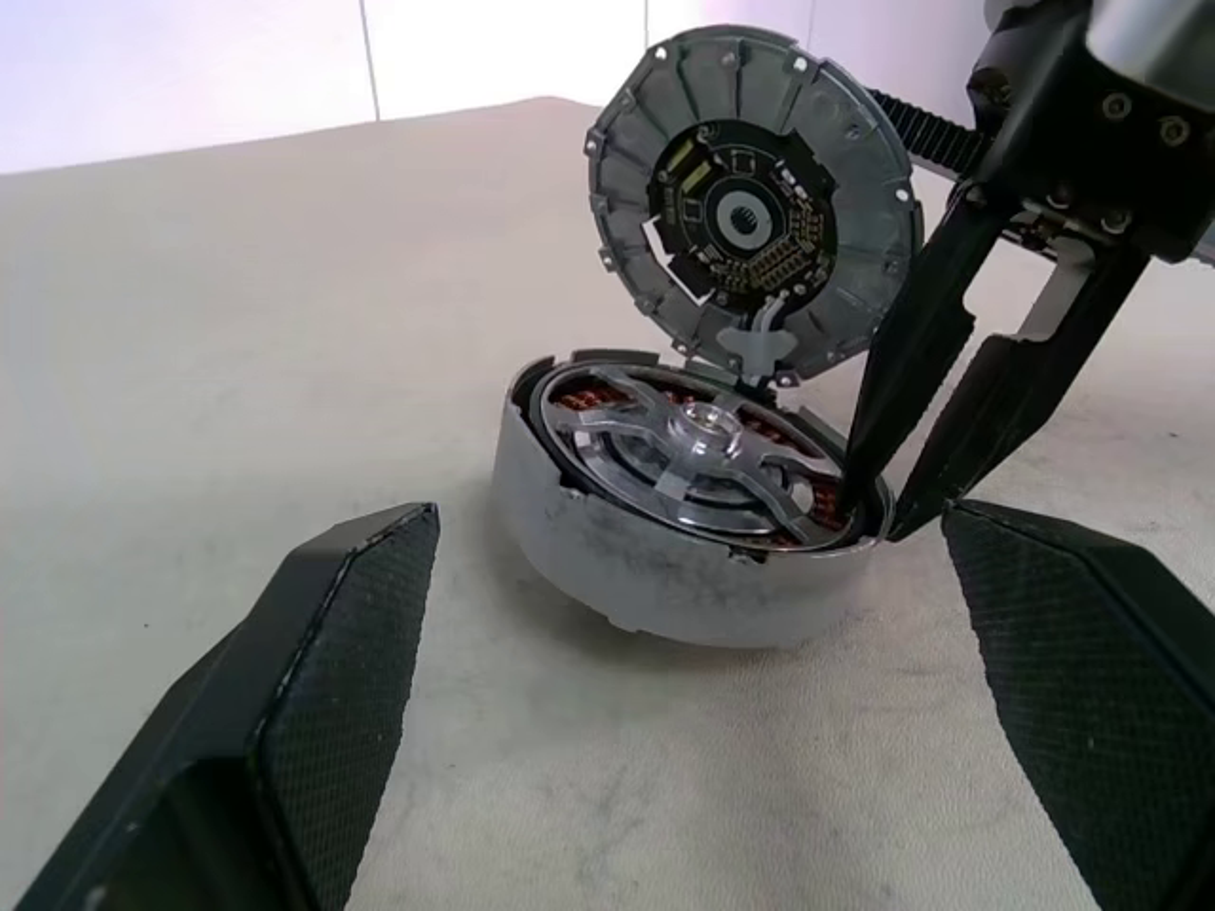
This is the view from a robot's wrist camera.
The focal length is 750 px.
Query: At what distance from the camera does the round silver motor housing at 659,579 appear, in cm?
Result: 13.7 centimetres from the camera.
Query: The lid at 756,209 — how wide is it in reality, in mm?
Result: About 74 millimetres, judging by the image.
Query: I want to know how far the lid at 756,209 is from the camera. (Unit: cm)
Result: Looks like 15.8 centimetres.
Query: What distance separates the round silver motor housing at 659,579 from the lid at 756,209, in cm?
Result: That's roughly 8.1 centimetres.
